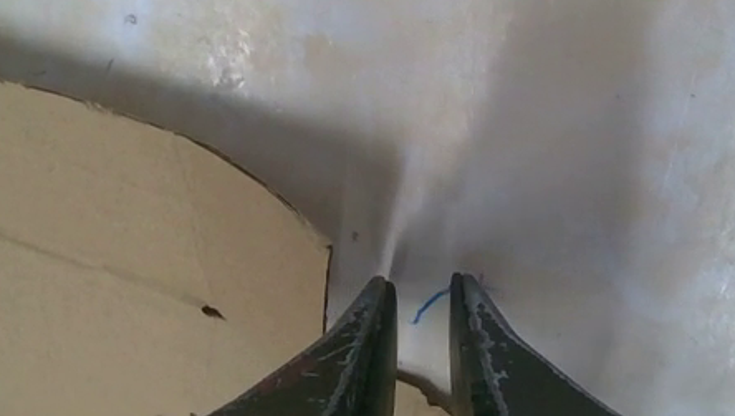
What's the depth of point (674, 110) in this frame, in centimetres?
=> Somewhere near 12.3 centimetres.
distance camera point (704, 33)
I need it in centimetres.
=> Maybe 11.7 centimetres.
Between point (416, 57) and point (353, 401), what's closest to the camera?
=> The nearer one is point (353, 401).
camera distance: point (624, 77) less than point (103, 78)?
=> Yes.
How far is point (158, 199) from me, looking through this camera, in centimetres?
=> Somewhere near 17.4 centimetres.
